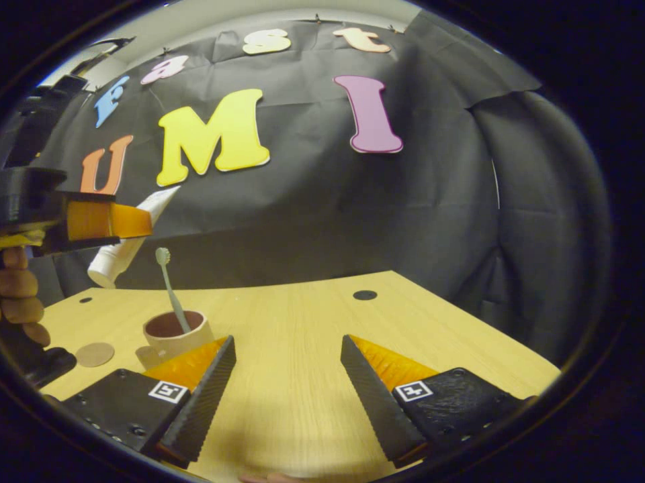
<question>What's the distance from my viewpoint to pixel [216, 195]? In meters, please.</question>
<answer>0.503m</answer>
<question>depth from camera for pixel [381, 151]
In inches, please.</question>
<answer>20.5in</answer>
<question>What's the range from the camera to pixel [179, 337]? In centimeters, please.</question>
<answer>14.9cm</answer>
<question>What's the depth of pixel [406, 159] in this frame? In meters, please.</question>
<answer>0.537m</answer>
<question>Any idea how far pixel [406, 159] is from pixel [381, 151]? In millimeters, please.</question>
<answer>80mm</answer>
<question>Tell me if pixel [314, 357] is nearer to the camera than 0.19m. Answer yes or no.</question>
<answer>no</answer>
